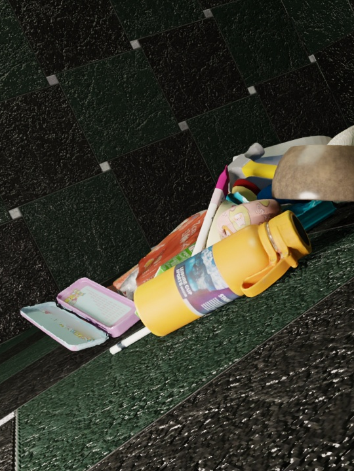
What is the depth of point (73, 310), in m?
1.067
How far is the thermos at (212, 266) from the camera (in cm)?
76.9
